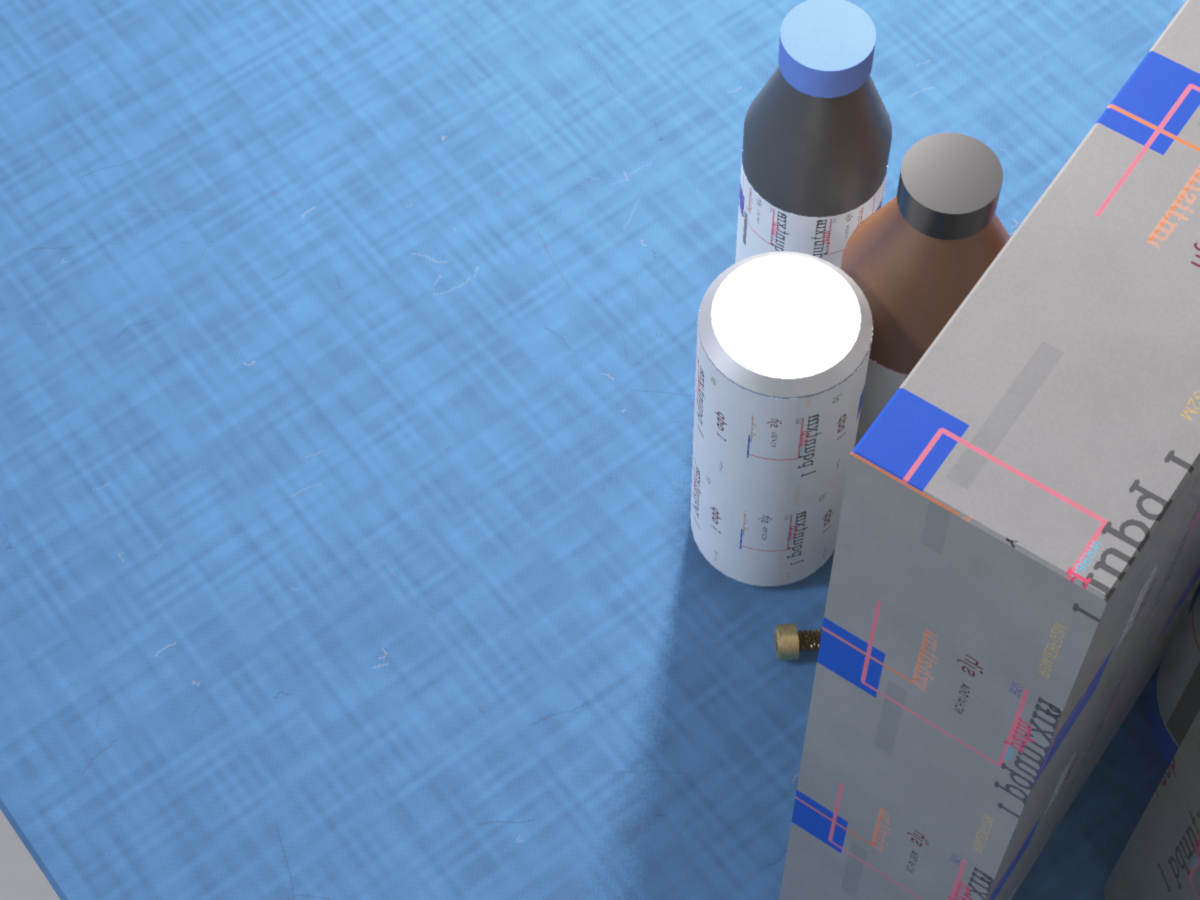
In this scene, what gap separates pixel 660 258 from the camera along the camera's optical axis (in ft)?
2.756

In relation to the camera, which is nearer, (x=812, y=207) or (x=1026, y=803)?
(x=1026, y=803)

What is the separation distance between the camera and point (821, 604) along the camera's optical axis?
2.511 feet

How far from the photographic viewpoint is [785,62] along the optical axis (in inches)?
27.28

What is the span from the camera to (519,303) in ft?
2.726

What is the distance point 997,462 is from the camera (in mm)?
456

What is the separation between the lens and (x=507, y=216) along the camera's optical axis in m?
0.851

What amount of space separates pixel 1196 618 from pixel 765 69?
0.315 metres

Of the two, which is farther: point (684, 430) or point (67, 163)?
point (67, 163)

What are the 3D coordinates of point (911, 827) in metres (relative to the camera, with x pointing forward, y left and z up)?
(0.591, -0.083, -0.101)

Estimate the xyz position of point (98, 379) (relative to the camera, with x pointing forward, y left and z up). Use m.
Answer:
(0.817, 0.186, 0.026)

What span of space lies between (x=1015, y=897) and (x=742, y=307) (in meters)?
0.213

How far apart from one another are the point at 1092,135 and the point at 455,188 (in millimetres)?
399

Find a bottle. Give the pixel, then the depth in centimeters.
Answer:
[814,138], 70.8 centimeters

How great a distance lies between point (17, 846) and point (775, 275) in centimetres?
111.5

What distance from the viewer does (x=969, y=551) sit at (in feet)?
1.504

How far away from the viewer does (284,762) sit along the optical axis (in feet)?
2.426

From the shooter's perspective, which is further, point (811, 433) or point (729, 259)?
point (729, 259)
